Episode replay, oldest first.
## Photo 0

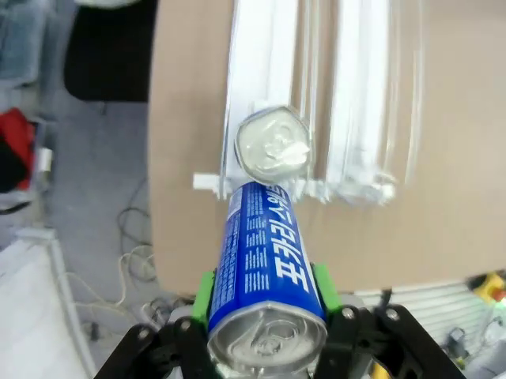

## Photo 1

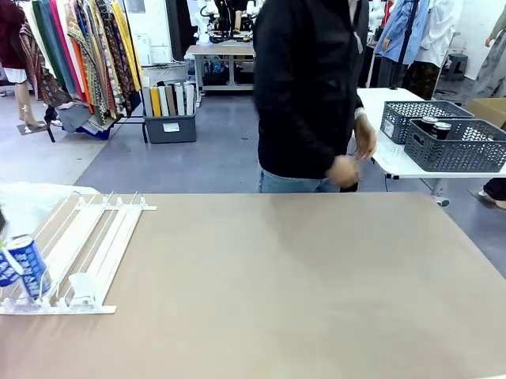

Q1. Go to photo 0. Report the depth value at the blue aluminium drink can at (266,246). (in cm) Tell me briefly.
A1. The blue aluminium drink can at (266,246) sits about 12.9 cm away.

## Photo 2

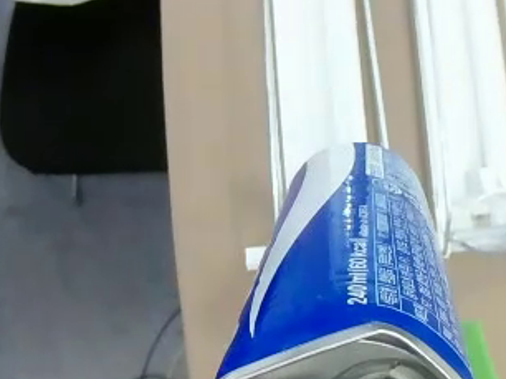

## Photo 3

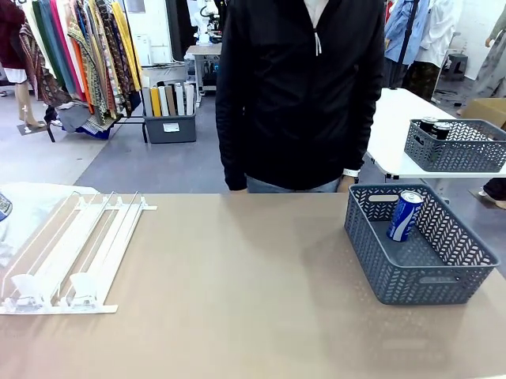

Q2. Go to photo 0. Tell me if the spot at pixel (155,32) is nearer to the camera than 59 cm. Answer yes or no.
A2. yes

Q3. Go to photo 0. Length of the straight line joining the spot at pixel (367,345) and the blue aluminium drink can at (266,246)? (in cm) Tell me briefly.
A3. Close to 6.2 cm.

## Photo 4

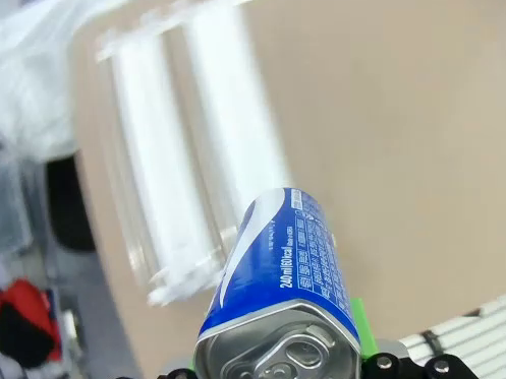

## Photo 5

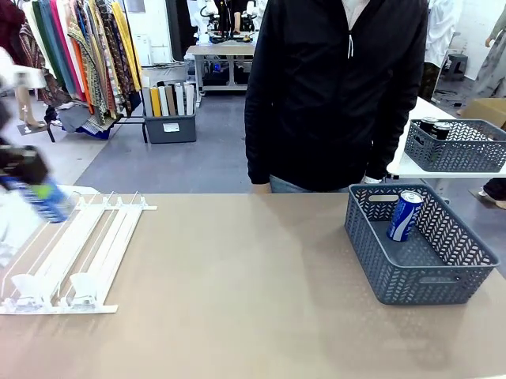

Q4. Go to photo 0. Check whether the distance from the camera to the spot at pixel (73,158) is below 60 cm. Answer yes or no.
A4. no

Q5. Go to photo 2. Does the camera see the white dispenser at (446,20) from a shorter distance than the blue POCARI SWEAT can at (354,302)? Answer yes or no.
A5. no

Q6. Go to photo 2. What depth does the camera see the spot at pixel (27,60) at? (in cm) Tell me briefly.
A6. I'd say 103.3 cm.

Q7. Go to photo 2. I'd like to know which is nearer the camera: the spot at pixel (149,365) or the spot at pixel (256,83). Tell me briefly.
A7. I'd say the spot at pixel (256,83).

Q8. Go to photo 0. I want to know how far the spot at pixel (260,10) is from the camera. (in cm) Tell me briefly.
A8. Roughly 26.8 cm.

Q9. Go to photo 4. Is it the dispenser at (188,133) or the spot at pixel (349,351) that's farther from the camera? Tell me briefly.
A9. Probably the dispenser at (188,133).

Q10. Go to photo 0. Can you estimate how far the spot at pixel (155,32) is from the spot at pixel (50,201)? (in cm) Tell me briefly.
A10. Estimated: 133.7 cm.

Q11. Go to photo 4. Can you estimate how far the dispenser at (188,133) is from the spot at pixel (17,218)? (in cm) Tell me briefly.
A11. It comes to 129.1 cm.

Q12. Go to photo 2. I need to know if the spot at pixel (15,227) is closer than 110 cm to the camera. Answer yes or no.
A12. no

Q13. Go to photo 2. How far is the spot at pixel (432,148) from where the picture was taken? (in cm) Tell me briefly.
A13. Roughly 44.0 cm.

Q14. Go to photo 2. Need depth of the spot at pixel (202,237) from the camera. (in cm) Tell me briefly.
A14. Depth: 47.1 cm.

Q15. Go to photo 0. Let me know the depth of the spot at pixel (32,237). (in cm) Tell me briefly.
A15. Roughly 122.3 cm from the viewpoint.

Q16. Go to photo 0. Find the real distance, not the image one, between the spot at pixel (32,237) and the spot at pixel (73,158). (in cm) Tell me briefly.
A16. 54.9 cm

